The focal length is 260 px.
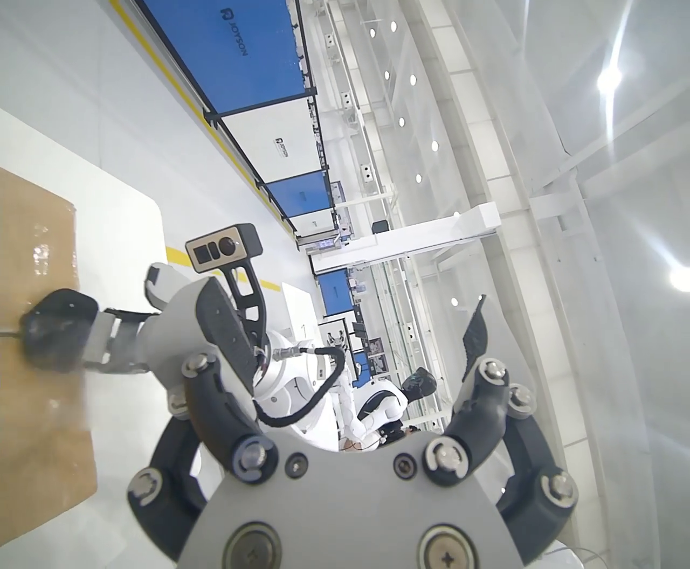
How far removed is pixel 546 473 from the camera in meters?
0.064

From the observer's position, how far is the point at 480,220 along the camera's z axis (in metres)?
4.867

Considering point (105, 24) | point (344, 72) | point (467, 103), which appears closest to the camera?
point (105, 24)

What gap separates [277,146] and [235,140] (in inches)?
19.28

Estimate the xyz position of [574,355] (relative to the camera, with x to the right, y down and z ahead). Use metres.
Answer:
(3.935, 1.269, 4.391)

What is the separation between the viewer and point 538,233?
14.965 feet

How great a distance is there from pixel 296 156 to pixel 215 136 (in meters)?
1.048

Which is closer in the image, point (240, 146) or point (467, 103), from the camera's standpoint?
point (240, 146)

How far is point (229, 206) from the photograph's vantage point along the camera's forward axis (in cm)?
265.2

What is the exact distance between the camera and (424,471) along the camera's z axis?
0.183 ft

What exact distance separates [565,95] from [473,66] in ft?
6.360

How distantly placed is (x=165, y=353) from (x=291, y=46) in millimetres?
2838

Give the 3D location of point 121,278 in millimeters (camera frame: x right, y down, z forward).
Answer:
(-405, -10, 430)

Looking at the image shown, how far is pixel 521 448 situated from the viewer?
0.072 m

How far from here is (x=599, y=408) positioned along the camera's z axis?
407.6 centimetres

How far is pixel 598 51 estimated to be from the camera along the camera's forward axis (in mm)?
2718

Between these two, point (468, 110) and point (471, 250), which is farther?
point (471, 250)

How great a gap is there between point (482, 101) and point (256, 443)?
607.9 centimetres

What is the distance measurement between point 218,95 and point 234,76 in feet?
0.824

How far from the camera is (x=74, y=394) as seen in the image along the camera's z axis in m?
0.178

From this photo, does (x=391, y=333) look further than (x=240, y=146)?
Yes

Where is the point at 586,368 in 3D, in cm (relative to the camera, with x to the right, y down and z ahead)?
(403.2, 146.8, 422.5)

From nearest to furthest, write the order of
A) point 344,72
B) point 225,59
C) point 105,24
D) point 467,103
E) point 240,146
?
point 105,24
point 225,59
point 240,146
point 467,103
point 344,72
